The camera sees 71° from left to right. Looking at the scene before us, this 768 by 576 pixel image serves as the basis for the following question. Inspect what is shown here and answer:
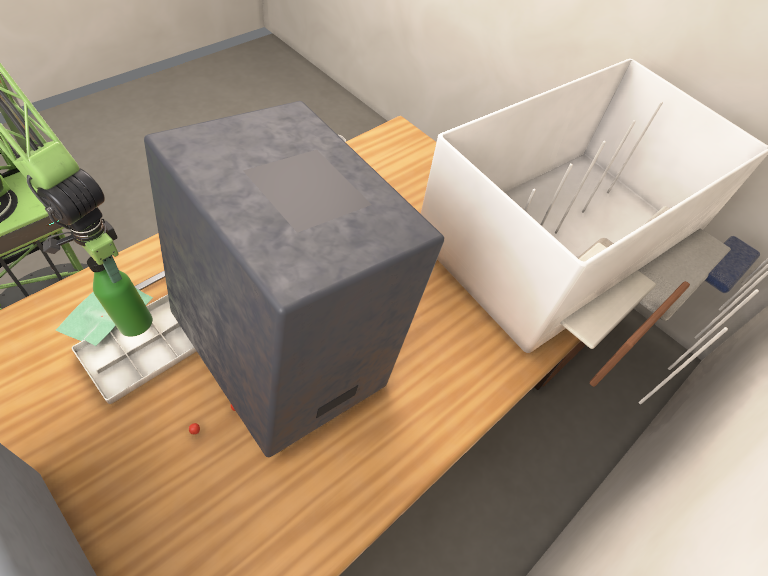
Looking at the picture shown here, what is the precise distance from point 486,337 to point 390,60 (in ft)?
6.778

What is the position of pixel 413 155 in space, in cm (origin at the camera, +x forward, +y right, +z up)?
(206.8, 11.4, 51.2)

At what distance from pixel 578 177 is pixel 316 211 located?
1404mm

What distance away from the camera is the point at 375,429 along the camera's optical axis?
1.399 m

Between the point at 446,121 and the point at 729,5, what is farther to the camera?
the point at 446,121

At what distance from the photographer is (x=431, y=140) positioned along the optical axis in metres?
2.133

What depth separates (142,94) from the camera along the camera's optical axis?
3.254m

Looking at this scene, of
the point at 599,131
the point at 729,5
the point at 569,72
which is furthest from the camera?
the point at 569,72

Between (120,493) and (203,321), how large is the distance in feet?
1.457

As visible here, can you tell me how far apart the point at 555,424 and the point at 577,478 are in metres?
0.226

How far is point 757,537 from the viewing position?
0.681 metres

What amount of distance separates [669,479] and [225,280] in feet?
3.677

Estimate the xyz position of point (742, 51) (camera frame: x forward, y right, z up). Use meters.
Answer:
(1.779, 1.192, 0.786)

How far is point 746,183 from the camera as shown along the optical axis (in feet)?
6.485

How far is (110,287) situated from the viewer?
125.7 centimetres

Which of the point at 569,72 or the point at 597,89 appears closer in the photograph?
the point at 597,89

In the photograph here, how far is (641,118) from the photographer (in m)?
1.900

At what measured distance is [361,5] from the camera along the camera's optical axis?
9.853 ft

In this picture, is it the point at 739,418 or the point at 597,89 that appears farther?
the point at 597,89

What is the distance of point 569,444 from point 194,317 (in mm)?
1623

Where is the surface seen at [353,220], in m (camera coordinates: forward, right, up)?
(1.023, -0.058, 0.129)

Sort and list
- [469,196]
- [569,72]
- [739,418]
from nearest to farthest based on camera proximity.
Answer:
[739,418]
[469,196]
[569,72]

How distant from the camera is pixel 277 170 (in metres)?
1.074
